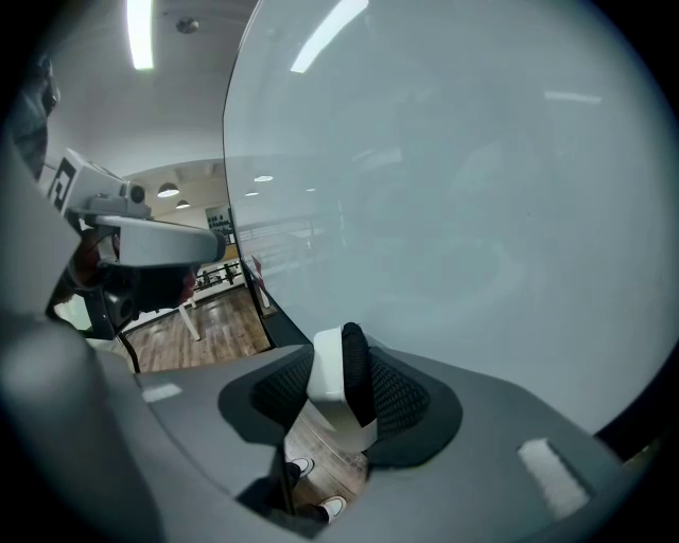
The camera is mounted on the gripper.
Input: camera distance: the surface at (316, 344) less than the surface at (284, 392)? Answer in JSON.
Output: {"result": false}
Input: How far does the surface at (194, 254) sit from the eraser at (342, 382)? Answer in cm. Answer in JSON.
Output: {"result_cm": 12.9}
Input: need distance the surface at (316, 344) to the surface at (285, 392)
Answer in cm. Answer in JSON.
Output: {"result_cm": 3.7}
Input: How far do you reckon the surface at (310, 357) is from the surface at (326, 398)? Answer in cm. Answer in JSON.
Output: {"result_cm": 2.7}
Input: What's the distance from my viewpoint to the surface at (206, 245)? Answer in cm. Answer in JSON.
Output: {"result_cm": 9.5}
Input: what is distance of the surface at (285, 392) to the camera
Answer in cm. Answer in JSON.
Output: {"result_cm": 6.9}
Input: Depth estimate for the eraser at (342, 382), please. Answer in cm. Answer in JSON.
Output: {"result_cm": 8.3}
